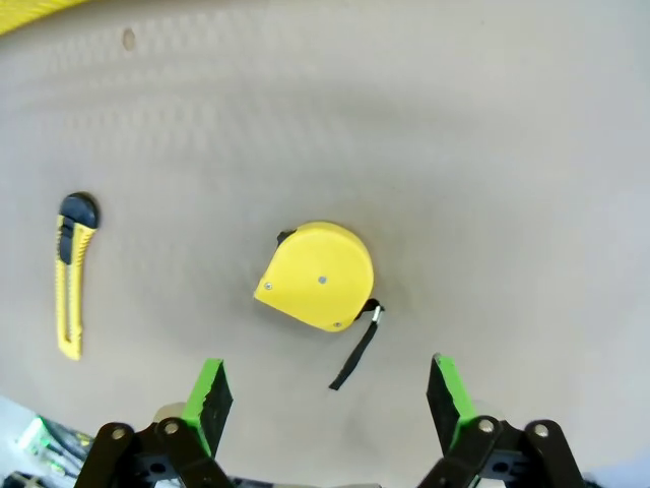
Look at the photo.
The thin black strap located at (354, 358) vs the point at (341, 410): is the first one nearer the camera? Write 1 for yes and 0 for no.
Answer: 1
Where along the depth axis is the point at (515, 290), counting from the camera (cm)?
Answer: Roughly 21.8 cm
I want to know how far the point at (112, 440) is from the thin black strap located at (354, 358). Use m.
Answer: Roughly 0.146 m
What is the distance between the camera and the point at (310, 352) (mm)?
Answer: Roughly 240 mm
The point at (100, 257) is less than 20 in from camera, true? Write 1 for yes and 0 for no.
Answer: 1
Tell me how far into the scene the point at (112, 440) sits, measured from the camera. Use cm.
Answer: Roughly 8.3 cm
